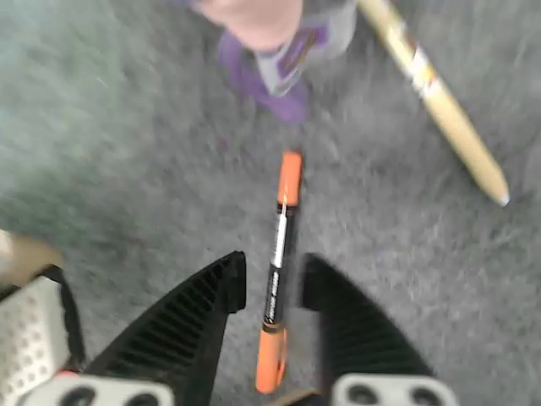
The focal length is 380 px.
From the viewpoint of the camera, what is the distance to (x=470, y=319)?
8.35 inches

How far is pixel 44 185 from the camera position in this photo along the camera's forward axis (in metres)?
0.21

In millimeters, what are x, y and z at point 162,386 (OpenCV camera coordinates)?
(-22, 35, 73)

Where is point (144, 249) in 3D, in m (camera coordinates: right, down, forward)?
(-0.075, 0.025, 0.214)

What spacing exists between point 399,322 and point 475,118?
0.380 feet

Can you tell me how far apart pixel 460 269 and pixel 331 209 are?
77 mm

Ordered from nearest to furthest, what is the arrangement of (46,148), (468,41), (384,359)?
(384,359), (468,41), (46,148)

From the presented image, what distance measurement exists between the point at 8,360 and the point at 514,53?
0.30m

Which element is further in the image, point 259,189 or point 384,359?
point 259,189

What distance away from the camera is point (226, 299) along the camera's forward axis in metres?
0.12

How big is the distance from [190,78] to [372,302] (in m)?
0.15

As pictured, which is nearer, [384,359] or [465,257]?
[384,359]

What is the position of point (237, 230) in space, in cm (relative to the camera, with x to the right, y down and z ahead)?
(-2.3, 1.5, 20.9)

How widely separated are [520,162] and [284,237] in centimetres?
12.6

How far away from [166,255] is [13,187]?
9.1cm

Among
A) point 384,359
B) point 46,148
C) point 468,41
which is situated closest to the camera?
point 384,359

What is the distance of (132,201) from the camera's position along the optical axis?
209 mm

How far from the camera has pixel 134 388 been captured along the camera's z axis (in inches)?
2.84

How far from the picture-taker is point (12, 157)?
0.682ft

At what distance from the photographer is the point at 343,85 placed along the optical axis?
192 millimetres

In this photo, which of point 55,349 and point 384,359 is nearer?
point 384,359

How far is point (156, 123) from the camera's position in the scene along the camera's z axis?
0.656ft

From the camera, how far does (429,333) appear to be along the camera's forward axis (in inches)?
8.47
